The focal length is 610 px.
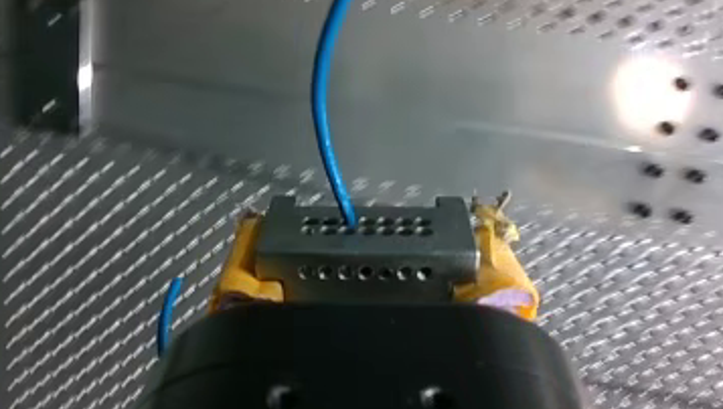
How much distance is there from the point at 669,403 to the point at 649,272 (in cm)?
12.2

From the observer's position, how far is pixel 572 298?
0.49 meters

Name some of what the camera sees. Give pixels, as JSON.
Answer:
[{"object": "blue cable", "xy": [320, 86]}, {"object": "grey connector", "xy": [365, 229]}]

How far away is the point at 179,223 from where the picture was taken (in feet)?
1.64

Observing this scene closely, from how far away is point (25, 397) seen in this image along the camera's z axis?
1.843ft

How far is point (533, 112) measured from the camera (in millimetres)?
451

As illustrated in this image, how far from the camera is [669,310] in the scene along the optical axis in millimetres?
486

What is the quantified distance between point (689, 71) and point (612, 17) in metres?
0.07

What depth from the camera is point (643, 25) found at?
427 mm

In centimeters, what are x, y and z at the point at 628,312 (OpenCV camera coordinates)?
(21.5, 8.7, 48.9)

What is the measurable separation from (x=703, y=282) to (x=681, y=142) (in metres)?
0.12

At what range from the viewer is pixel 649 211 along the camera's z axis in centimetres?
46.5

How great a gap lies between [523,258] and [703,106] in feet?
0.56

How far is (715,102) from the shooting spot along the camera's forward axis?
43.7cm

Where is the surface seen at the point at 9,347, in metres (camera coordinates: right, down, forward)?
(-0.315, 0.128, 0.549)
